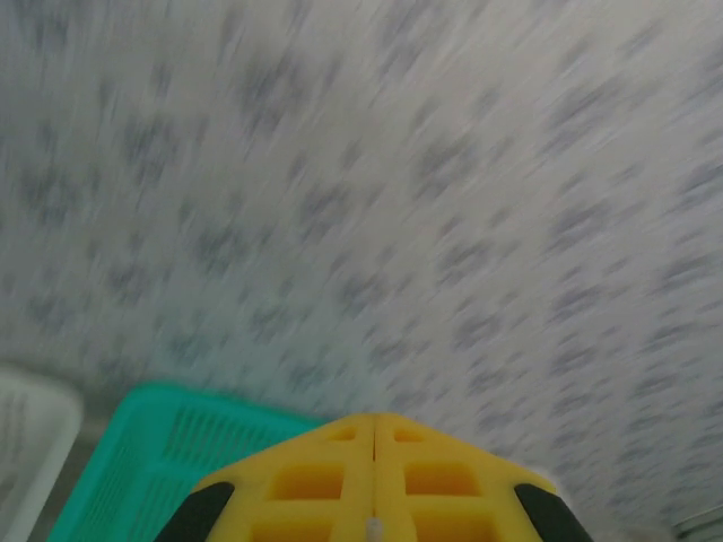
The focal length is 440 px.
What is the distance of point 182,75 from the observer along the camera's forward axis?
0.246 meters

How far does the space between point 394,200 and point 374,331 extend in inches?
5.47

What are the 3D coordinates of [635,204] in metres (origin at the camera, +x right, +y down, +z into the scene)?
(0.192, -0.048, 0.314)

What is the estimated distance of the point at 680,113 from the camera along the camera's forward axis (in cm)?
26.8

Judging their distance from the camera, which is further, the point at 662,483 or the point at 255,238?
the point at 662,483

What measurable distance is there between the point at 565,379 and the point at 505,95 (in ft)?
1.059

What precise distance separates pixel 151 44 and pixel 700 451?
75.6 centimetres

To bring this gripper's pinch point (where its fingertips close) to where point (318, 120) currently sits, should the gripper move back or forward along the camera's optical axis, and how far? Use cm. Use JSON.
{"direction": "forward", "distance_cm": 17.3}

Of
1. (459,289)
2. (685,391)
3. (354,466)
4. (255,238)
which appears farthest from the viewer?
(685,391)

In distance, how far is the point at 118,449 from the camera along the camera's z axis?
1.285 feet

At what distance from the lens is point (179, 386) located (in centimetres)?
44.4

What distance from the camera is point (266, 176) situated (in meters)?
0.291

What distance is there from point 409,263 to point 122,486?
1.147 ft

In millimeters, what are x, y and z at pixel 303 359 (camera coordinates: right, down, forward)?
(-61, 84, 425)

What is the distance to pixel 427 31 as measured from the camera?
23.4 centimetres

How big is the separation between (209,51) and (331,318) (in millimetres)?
225

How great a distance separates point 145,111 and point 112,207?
8.1 centimetres

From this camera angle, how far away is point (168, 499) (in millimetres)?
459

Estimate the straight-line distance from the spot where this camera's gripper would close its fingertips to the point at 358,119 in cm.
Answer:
21.4

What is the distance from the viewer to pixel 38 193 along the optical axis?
29.5cm

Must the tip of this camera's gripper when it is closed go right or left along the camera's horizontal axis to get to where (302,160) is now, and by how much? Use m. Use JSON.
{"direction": "left", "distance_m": 0.043}

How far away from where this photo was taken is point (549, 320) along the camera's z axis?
39.5cm

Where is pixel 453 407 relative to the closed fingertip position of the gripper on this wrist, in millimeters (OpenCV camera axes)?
(95, 115, 398)

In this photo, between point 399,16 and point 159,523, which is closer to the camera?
point 399,16

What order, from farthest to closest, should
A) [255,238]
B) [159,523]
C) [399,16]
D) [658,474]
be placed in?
[658,474] → [159,523] → [255,238] → [399,16]

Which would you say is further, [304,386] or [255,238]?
[304,386]

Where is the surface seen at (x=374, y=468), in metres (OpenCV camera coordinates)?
(0.001, 0.030, 0.068)
